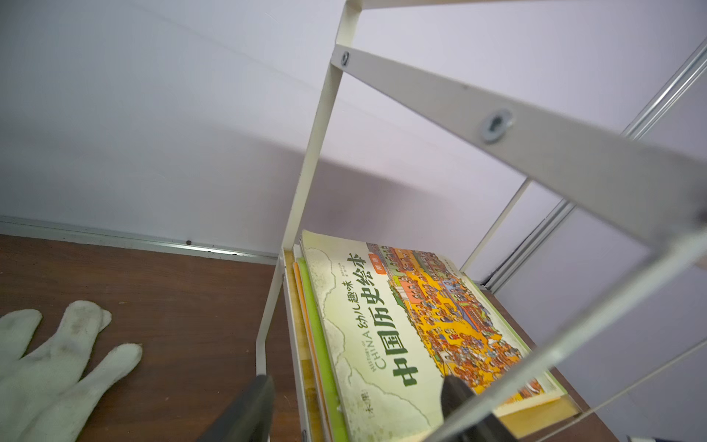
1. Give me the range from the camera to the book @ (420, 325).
22.7 centimeters.
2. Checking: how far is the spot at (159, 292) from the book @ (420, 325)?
35.8 centimeters.
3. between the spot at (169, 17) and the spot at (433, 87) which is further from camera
The spot at (169, 17).
